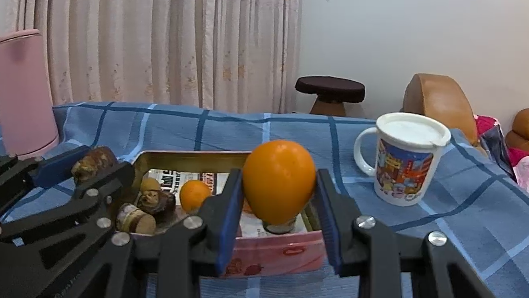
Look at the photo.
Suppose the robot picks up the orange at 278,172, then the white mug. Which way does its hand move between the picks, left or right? right
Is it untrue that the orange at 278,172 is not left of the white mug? yes
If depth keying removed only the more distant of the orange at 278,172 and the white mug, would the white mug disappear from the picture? yes
